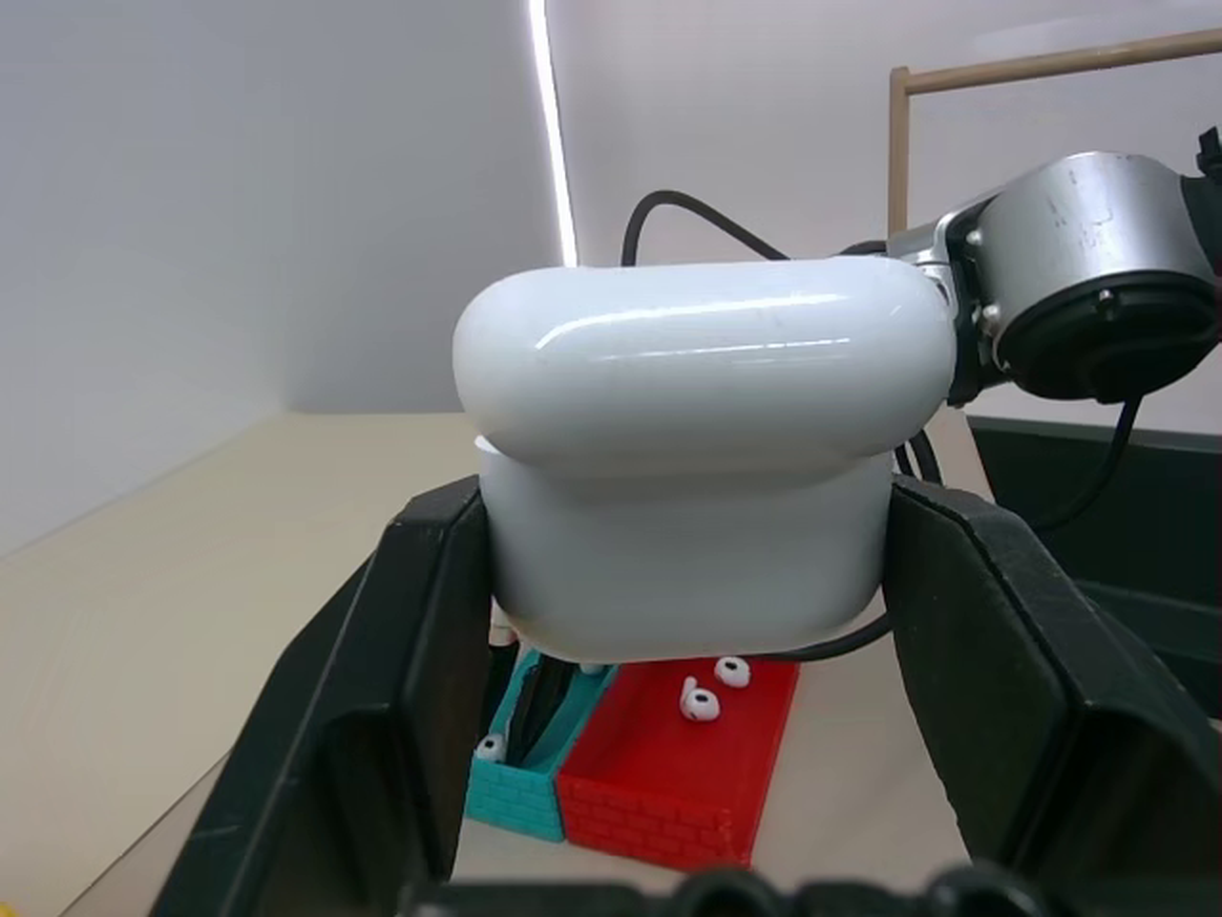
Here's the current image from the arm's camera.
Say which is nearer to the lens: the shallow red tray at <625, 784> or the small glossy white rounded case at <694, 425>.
small glossy white rounded case
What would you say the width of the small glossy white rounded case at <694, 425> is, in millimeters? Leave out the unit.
46
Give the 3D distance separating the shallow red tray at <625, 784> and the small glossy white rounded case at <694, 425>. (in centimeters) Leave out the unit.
26.1
